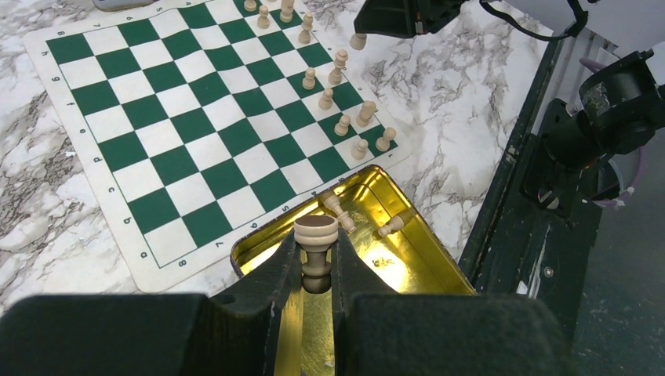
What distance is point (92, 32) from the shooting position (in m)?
0.393

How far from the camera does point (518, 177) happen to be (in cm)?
45.2

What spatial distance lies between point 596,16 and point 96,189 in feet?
2.644

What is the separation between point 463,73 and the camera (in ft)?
1.669

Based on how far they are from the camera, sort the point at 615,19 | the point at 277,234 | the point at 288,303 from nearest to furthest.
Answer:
the point at 288,303
the point at 277,234
the point at 615,19

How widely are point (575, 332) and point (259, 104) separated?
17.47 inches

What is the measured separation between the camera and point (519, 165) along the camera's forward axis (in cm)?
46.1

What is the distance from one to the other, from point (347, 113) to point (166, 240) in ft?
0.824

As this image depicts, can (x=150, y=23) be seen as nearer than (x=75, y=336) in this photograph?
No

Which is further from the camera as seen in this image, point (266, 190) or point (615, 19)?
point (615, 19)

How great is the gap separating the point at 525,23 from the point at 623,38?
0.567ft

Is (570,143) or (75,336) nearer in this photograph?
(75,336)

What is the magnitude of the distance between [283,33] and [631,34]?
0.609m

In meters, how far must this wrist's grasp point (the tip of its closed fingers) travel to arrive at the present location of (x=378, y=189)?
0.224

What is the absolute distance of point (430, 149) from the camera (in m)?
0.436

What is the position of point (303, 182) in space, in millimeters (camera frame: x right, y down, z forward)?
(-36, -11, 376)

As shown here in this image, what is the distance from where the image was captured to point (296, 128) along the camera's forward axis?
40.1 centimetres

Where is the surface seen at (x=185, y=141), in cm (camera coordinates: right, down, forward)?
(-16.2, -5.4, 36.4)

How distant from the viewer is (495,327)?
0.106 ft

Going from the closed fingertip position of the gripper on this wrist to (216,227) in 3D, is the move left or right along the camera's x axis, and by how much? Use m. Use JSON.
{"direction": "left", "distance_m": 0.111}

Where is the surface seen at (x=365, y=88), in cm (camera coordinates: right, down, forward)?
(3.9, -13.7, 45.0)

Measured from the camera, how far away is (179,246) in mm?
321

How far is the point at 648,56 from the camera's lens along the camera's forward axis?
0.344 m

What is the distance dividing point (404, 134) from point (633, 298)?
343 mm

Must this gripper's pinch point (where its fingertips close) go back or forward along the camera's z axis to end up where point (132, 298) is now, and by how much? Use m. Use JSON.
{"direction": "back", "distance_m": 0.115}

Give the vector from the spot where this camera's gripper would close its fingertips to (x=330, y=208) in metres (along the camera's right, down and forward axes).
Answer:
(0.002, -0.001, 0.207)

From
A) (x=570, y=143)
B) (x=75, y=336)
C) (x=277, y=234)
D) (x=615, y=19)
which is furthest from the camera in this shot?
(x=615, y=19)
